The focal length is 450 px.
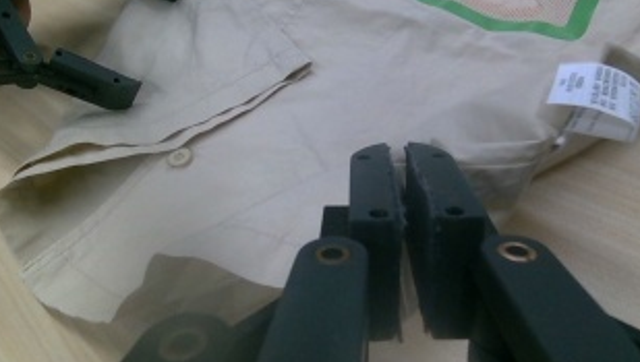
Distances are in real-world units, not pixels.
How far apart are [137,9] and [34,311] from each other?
0.612ft

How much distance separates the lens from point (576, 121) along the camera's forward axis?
0.501ft

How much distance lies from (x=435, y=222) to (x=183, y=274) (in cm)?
12.8

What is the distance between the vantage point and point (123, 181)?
0.708ft

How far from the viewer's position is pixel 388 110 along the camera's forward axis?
20.5 cm

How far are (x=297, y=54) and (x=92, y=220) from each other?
12.3 centimetres

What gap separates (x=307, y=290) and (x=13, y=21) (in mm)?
221

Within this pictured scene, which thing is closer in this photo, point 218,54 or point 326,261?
point 326,261

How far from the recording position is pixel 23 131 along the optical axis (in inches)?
9.90

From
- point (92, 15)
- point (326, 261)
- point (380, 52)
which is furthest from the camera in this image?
point (92, 15)

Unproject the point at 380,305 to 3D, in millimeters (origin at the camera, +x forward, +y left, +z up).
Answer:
(79, -11, -22)

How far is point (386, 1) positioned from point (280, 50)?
0.219 feet

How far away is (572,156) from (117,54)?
248mm

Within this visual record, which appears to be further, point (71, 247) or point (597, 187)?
point (71, 247)

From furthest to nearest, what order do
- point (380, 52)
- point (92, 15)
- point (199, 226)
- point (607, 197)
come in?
point (92, 15), point (380, 52), point (199, 226), point (607, 197)

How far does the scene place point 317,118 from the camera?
212 millimetres

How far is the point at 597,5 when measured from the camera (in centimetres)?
21.1

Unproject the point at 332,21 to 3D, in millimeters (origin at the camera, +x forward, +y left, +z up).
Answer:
(244, -7, 88)

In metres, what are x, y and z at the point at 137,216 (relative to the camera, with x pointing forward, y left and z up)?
(0.202, 0.078, -0.015)

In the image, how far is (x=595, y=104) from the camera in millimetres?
144

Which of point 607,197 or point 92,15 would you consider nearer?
point 607,197

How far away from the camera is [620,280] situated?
148 millimetres

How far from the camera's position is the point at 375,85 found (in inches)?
8.46
